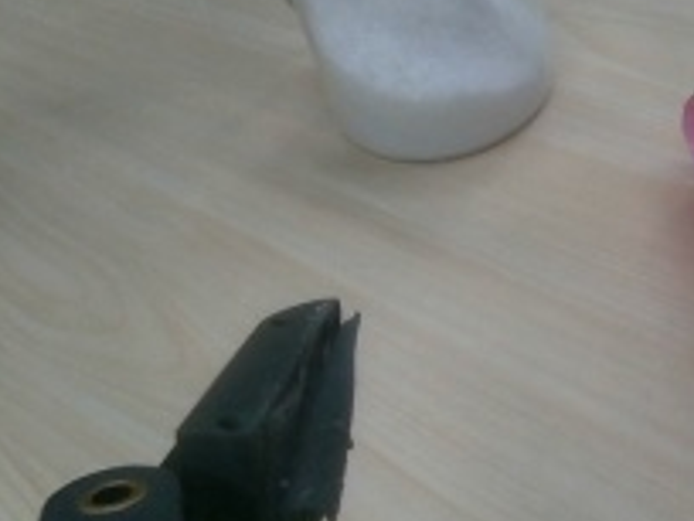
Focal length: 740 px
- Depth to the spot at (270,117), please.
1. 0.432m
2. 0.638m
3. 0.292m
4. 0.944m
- 3.
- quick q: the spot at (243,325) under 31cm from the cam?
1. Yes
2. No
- 1.
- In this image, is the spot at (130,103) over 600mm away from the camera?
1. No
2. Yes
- 1.
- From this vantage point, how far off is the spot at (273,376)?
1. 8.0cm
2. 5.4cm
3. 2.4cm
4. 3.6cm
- 1.
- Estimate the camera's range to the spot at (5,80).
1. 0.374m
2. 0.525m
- 1.
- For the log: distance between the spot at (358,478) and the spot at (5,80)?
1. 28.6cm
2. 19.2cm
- 1.
